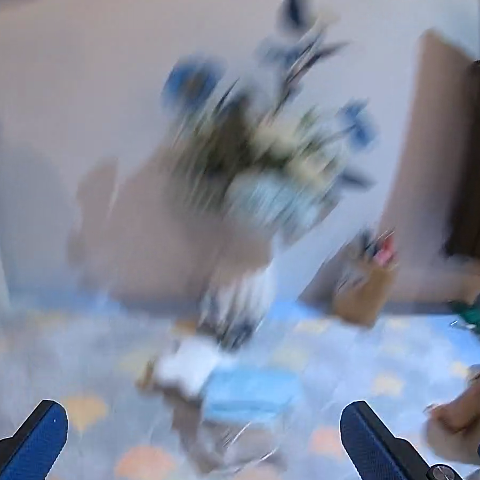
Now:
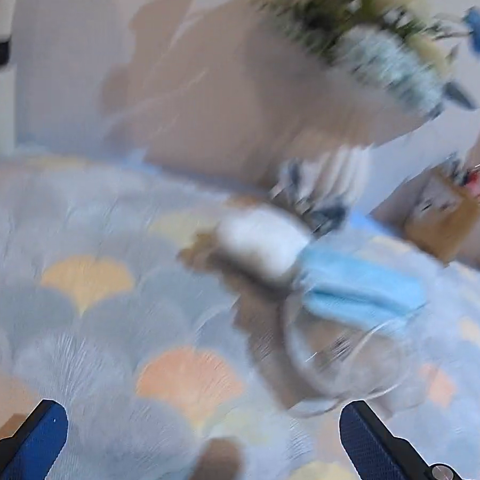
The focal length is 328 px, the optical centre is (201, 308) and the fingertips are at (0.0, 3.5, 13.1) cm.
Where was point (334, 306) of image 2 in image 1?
[224, 414]
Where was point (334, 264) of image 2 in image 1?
[226, 384]
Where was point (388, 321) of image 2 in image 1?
[259, 418]
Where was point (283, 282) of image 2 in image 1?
[197, 398]
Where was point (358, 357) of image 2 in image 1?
[238, 443]
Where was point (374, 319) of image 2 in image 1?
[251, 418]
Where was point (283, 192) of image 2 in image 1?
[207, 318]
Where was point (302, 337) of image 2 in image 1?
[208, 433]
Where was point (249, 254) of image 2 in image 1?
[174, 384]
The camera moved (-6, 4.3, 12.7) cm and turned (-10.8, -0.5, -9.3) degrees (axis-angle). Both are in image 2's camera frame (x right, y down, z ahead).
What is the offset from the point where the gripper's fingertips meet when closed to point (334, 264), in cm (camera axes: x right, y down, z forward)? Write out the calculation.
In image 1: (226, 384)
Lens distortion: too large to triangulate
Depth ≈ 18.4 cm
Right of the camera ≈ 8.0 cm
Down from the camera ≈ -2.6 cm
Offset = (right, down, depth) - fingertips = (8.0, -2.6, 18.4) - (0.0, 3.5, 13.1) = (8.0, -6.1, 5.3) cm
Would closing now pinch that exact spot? no
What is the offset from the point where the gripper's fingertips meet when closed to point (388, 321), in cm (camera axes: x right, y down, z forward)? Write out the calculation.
In image 1: (259, 418)
Lens distortion: too large to triangulate
Depth ≈ 15.6 cm
Right of the camera ≈ 10.0 cm
Down from the camera ≈ 0.7 cm
Offset = (right, down, depth) - fingertips = (10.0, 0.7, 15.6) - (0.0, 3.5, 13.1) = (10.0, -2.8, 2.5) cm
Would closing now pinch that exact spot? no
